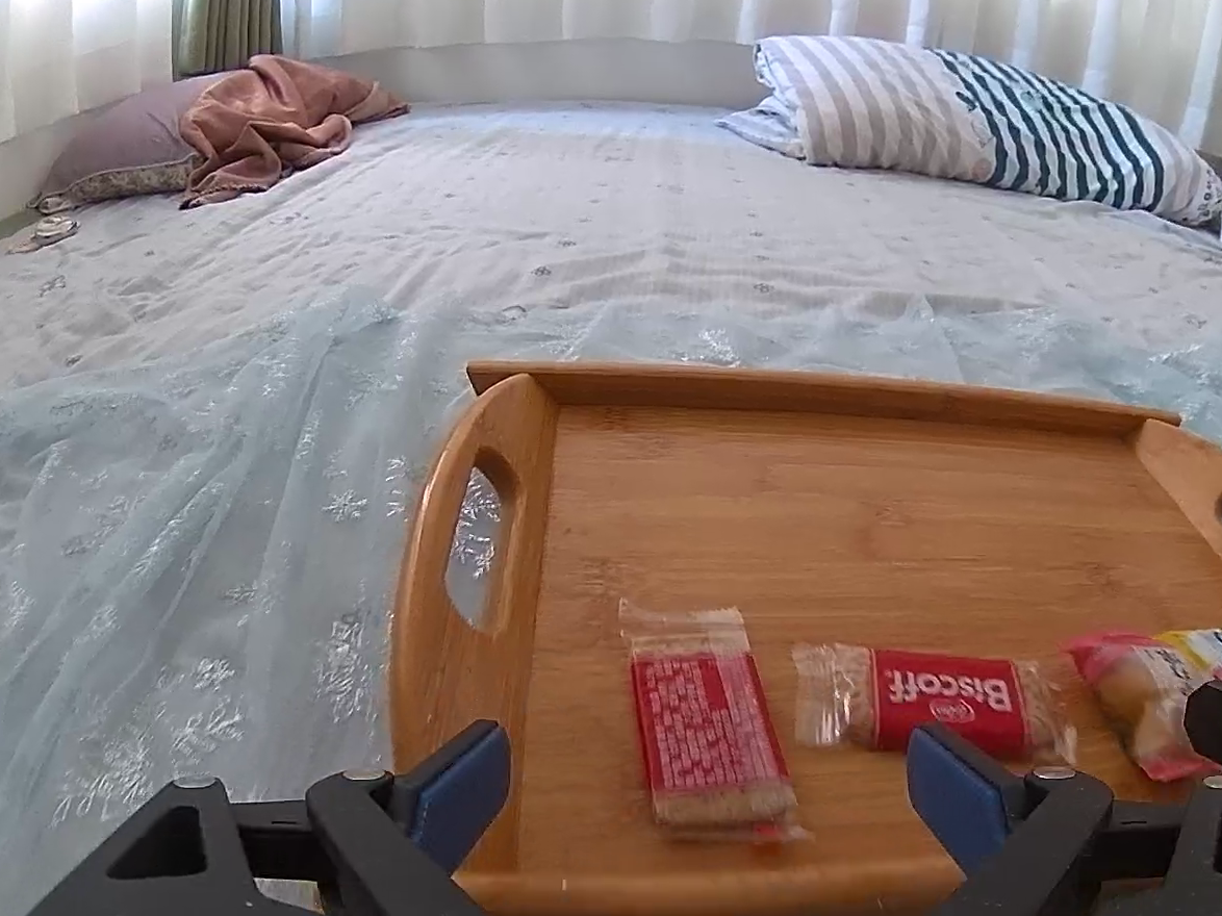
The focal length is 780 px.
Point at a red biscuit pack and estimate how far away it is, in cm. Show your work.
Pixel: (710, 722)
Edge pixels: (638, 732), (766, 709)
Apparent size = sqrt((766 - 638)^2 + (732 - 709)^2) = 130 px
True size: about 3.5 cm
Depth = focal length * true size / apparent size = 780 * 3.5 / 130 = 21.0 cm
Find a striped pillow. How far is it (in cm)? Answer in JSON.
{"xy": [1012, 124], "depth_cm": 106.6}
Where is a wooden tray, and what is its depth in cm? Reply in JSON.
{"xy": [822, 388], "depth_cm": 34.9}
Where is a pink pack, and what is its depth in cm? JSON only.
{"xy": [1137, 712], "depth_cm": 20.5}
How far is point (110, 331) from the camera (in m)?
0.402
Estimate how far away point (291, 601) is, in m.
0.227
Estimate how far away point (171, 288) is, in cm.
46.8
